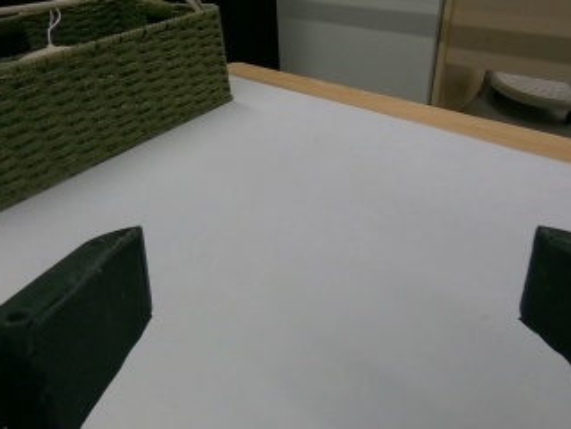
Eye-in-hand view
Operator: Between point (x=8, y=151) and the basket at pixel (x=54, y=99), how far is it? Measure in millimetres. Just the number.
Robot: 65
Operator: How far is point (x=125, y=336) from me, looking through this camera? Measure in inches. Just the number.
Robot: 3.2
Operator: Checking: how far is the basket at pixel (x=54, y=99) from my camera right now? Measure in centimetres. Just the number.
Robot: 38.4
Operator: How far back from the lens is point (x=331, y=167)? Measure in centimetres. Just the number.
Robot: 39.3
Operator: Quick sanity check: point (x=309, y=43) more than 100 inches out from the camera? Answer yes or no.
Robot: No
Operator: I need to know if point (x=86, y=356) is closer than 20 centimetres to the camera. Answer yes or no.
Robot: Yes
